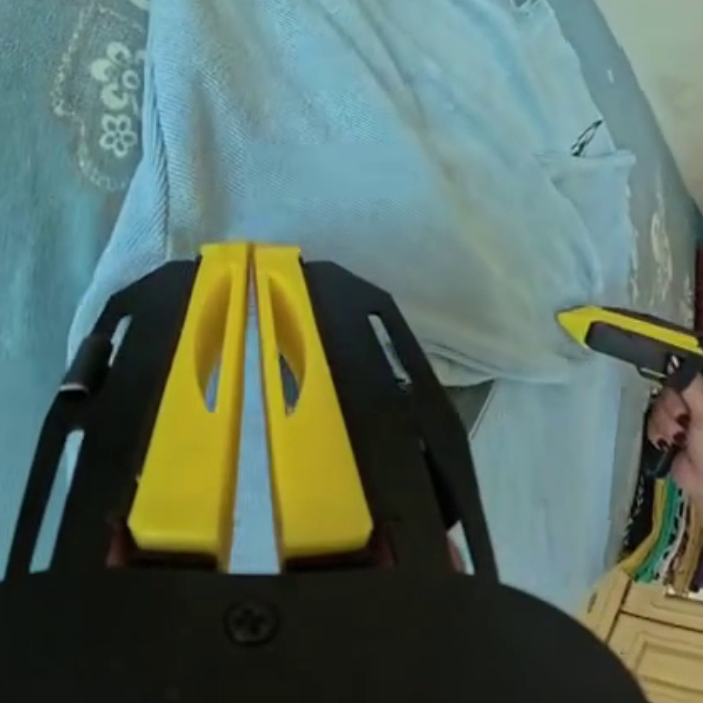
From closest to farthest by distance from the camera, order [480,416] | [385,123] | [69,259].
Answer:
[69,259], [385,123], [480,416]

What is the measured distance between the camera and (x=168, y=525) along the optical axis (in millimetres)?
64

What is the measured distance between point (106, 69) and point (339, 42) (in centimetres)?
12.2

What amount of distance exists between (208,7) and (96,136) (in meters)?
0.077

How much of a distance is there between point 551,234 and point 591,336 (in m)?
0.093

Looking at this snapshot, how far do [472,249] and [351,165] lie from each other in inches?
3.75

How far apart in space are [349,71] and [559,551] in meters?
0.514

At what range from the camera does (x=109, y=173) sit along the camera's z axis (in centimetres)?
14.6

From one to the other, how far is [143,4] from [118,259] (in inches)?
4.33

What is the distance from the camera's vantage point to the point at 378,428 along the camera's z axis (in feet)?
0.270

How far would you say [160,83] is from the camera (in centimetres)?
14.4

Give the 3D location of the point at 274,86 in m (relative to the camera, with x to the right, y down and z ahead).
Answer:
(-0.031, -0.116, 0.184)

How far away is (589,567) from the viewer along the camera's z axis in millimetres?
579

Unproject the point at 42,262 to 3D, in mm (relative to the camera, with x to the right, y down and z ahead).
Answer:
(-103, -27, 134)

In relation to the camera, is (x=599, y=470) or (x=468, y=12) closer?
(x=468, y=12)

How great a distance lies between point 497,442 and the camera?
0.358 m

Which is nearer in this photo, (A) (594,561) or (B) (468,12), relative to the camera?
(B) (468,12)

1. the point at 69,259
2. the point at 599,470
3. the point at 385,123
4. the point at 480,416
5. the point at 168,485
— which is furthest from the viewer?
the point at 599,470

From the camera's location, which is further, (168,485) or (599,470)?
(599,470)

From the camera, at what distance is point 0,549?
130 millimetres

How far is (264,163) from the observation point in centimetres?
18.6

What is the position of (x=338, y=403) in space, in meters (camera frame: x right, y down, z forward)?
(-0.002, 0.009, 0.084)

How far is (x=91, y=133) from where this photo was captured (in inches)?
5.48
